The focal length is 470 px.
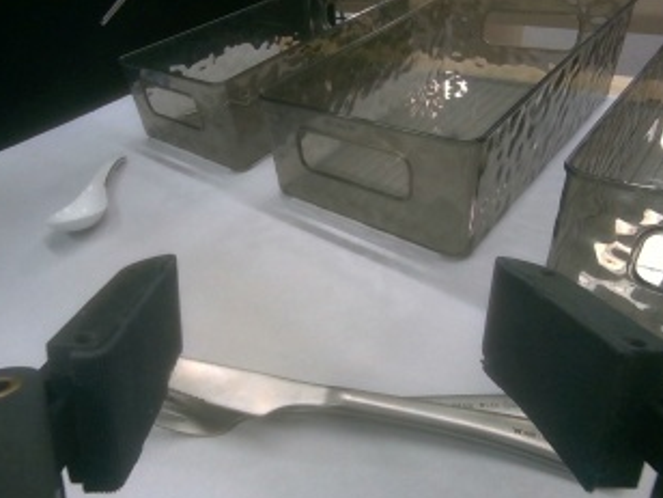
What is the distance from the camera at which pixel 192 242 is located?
319mm

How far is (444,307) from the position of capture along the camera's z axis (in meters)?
0.25

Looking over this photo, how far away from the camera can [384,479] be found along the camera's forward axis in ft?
0.62

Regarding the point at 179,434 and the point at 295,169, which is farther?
the point at 295,169

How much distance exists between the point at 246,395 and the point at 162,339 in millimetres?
135

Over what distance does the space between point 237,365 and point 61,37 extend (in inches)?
37.06

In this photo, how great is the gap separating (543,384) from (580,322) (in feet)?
0.05

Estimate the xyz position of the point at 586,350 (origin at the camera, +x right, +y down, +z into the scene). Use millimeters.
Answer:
(40, 16, 77)

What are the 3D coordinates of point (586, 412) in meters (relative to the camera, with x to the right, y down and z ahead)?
(0.040, 0.026, 0.078)

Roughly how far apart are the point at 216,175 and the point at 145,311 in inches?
12.75

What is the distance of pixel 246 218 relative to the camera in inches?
13.17

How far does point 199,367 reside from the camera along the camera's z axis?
0.746 ft

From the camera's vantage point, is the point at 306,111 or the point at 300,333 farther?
the point at 306,111

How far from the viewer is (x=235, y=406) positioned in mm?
210

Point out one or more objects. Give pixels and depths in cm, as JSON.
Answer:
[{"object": "spoon", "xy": [85, 205], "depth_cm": 35.7}, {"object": "bins", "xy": [395, 177], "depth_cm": 30.0}, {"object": "fork", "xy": [207, 419], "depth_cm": 21.3}]

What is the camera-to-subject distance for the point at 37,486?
0.04m

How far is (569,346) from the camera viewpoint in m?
0.08

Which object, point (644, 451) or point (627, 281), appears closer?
point (644, 451)
